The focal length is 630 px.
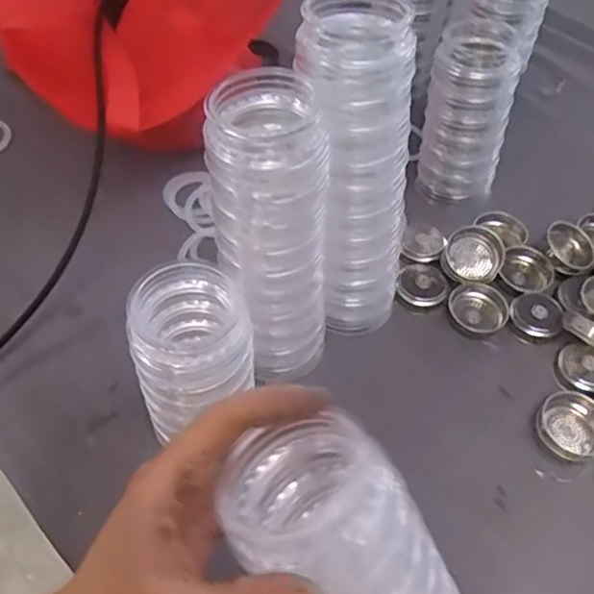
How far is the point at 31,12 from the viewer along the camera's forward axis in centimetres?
44.2

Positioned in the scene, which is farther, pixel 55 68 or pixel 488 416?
pixel 55 68

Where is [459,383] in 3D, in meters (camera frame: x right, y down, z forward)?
(0.119, 0.063, 0.457)

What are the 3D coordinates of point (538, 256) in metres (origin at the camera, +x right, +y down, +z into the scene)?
(0.196, -0.033, 0.507)

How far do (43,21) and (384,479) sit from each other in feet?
1.360

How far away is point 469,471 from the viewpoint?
418 mm

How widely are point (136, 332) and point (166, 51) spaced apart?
0.278 m

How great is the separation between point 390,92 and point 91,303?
280mm

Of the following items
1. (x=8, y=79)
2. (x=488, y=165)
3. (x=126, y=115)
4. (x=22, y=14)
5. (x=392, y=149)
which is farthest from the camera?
(x=8, y=79)

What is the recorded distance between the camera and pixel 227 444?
0.235 meters

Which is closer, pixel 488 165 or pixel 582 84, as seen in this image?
pixel 488 165

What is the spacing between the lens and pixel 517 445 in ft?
1.413

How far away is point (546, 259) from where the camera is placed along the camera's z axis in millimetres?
508

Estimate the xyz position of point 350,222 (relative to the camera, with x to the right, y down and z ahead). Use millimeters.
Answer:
(35, -49, 412)

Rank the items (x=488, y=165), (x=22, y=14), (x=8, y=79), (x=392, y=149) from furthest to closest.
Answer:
(x=8, y=79) → (x=488, y=165) → (x=22, y=14) → (x=392, y=149)

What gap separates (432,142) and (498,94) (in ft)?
0.242

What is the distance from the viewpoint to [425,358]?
468 millimetres

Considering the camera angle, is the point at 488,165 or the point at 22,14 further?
the point at 488,165

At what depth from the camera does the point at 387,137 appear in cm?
37.8

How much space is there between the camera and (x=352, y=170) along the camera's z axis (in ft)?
1.278

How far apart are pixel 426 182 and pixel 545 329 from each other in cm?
18.5

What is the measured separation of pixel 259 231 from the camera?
36.1 cm

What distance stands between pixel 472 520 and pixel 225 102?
11.62 inches
